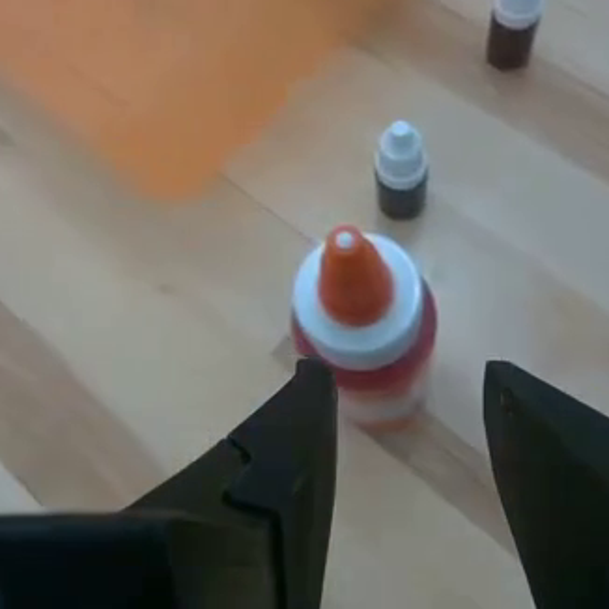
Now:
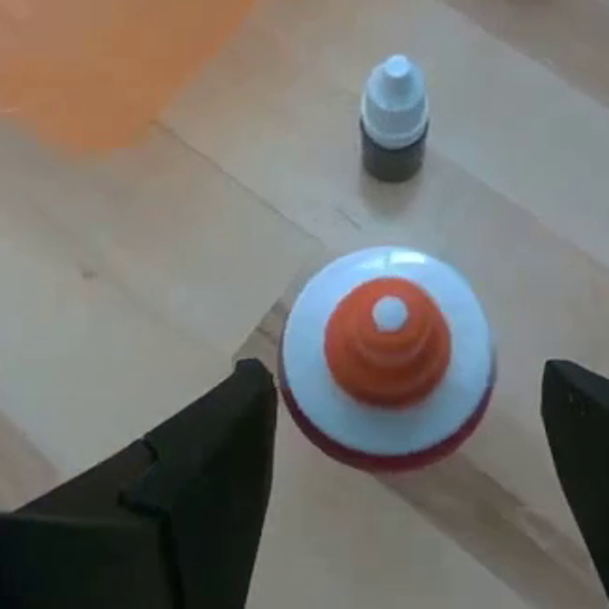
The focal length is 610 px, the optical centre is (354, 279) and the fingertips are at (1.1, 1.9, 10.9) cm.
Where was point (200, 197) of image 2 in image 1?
[250, 230]
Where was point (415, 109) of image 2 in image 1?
[415, 159]
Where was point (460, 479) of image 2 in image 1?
[447, 447]
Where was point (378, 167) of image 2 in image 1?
[389, 206]
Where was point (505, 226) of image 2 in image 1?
[491, 254]
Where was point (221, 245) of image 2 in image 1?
[264, 268]
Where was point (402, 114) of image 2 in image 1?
[405, 163]
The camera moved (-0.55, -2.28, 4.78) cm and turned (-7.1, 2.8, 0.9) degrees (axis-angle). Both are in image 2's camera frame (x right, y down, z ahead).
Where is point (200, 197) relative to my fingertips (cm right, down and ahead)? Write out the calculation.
Match in image 1: (250, 230)
Lens distortion: small
With the camera's turn undone = (250, 230) rotated by (7.1, -2.8, -0.9) degrees = (215, 154)
Shift in y = 154 − 197 = -43 px
Pixels from centre = 154 − 279 = -125 px
Depth = (focal length × move down − pixels from centre × move ahead) / shift = (610 × (-2.28) − (-125) × 4.78) / (-43) = (-1390.8 − (-597.5)) / (-43) = -793.3 / (-43) = 18.4 cm
Right of the camera = (x − centre x) × depth / focal length = (200 − 354) × 18.4 / 610 = -4.6 cm
Down from the camera = (y − centre y) × depth / focal length = (197 − 279) × 18.4 / 610 = -2.5 cm
From the fingertips = (right, down, depth) − fingertips = (-4.6, -2.5, 18.4) − (1.1, 1.9, 10.9) = (-5.7, -4.4, 7.5) cm
Would the fingertips close on that exact spot? no
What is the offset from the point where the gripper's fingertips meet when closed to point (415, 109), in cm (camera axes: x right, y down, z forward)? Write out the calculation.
Match in image 1: (415, 159)
Lens distortion: small
With the camera's turn undone = (415, 159) rotated by (7.1, -2.8, -0.9) degrees = (384, 78)
Shift in x = 384 − 415 = -31 px
Pixels from centre = 384 − 354 = 30 px
Depth = (focal length × move right − pixels from centre × move ahead) / shift = (610 × (-0.55) − 30 × 4.78) / (-31) = (-335.5 − 143.4) / (-31) = -478.9 / (-31) = 15.4 cm
Right of the camera = (x − centre x) × depth / focal length = (415 − 354) × 15.4 / 610 = 1.5 cm
Down from the camera = (y − centre y) × depth / focal length = (109 − 279) × 15.4 / 610 = -4.3 cm
From the fingertips = (right, down, depth) − fingertips = (1.5, -4.3, 15.4) − (1.1, 1.9, 10.9) = (0.4, -6.2, 4.5) cm
Would the fingertips close on that exact spot? no
